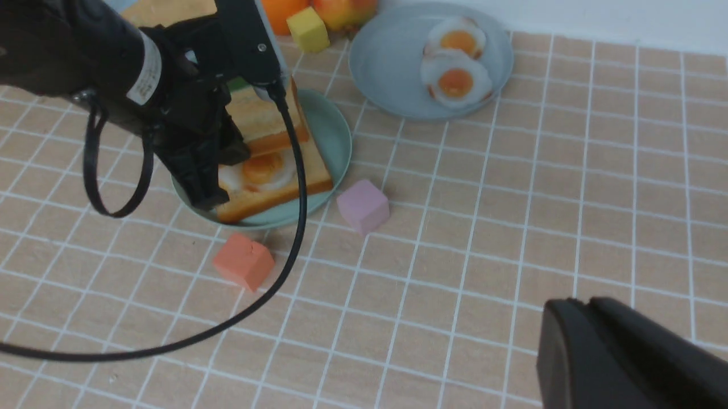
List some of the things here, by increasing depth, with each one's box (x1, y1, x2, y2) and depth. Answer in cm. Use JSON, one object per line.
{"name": "orange cube", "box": [213, 233, 275, 292], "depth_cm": 45.1}
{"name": "purple cube", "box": [337, 180, 390, 236], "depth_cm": 47.3}
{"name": "bread slice", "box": [216, 139, 333, 223], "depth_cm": 49.9}
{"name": "green plate", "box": [172, 89, 352, 231], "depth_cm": 55.8}
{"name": "fried egg", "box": [420, 49, 493, 110], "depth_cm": 57.8}
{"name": "yellow cube", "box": [287, 7, 330, 52], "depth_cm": 60.4}
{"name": "fried egg", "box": [424, 17, 487, 60], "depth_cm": 61.1}
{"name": "light blue plate", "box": [349, 2, 514, 120], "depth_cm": 61.8}

